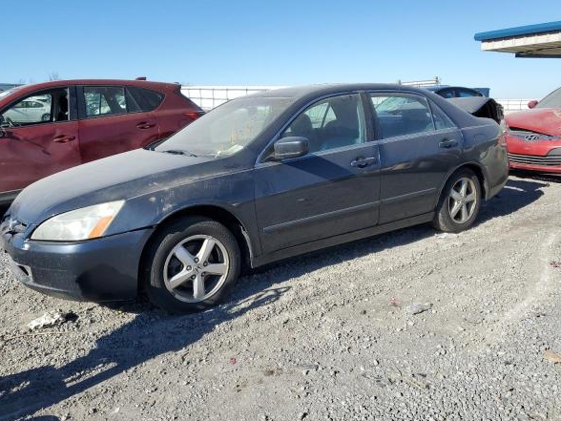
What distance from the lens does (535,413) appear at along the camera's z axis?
2468 mm

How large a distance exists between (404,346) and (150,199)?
6.11 ft

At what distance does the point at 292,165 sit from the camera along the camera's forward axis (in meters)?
4.05

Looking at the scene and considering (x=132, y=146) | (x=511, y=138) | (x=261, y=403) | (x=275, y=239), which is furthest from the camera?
(x=511, y=138)

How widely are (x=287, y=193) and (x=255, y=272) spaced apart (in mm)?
842

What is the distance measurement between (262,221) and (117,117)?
12.1 feet

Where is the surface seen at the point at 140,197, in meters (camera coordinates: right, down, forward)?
(-0.93, -0.09, 3.47)

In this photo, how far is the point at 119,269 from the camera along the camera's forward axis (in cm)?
337

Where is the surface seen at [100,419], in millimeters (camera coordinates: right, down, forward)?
(-871, 1011, 2525)

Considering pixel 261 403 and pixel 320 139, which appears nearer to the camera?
pixel 261 403

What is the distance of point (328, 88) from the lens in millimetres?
4581

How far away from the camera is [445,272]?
4.31 meters

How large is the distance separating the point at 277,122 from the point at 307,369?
2.01 metres

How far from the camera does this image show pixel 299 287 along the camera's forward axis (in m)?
4.04

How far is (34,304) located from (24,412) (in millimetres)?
1444

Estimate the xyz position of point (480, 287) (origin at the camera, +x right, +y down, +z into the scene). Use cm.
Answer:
(152, 59, 396)

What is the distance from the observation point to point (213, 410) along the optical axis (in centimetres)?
257

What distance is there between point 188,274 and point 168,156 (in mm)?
1112

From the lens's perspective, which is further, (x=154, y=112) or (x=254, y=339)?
(x=154, y=112)

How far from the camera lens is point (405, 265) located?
448 centimetres

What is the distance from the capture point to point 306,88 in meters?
4.64

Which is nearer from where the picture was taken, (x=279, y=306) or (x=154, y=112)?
(x=279, y=306)

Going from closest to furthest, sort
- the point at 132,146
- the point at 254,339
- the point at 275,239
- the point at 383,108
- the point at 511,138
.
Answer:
1. the point at 254,339
2. the point at 275,239
3. the point at 383,108
4. the point at 132,146
5. the point at 511,138
